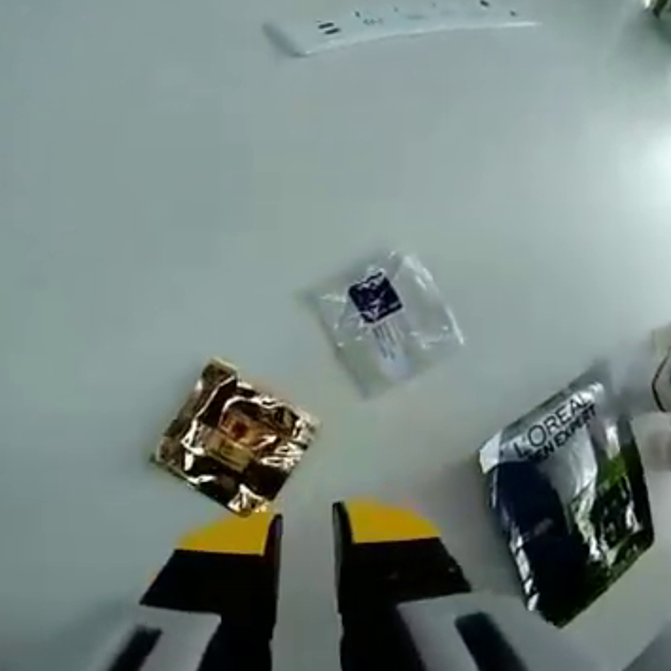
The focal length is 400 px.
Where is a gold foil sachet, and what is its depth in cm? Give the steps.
Location: (237, 437)
Endpoints: (182, 407), (288, 473)
Size in the image = sqrt((288 - 182)^2 + (473 - 407)^2) = 125 px
Physical size: about 6.1 cm
Distance = focal length * physical size / size in the image = 400 * 6.1 / 125 = 19.5 cm
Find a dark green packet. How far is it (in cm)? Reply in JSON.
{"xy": [569, 501], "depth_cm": 17.1}
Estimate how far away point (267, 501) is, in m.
0.181
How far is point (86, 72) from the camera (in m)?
0.251
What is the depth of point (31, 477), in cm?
18.4
